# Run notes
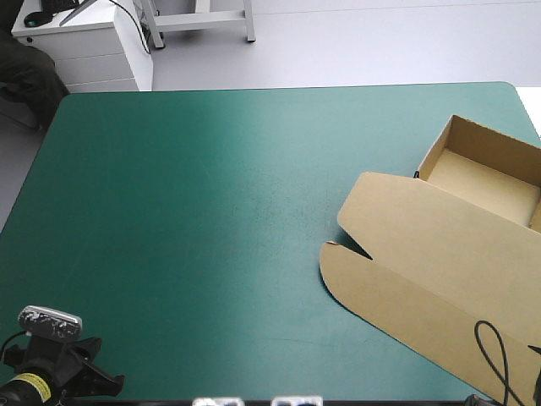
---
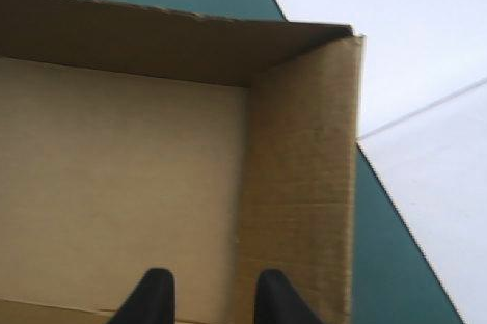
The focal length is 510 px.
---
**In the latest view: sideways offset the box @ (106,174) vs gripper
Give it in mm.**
Left 71 mm

